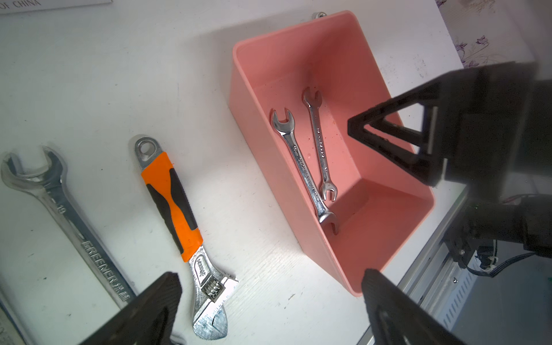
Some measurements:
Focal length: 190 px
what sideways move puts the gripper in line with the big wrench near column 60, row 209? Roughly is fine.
Left by 18 centimetres.

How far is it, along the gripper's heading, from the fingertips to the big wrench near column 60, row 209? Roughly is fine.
About 7 centimetres.

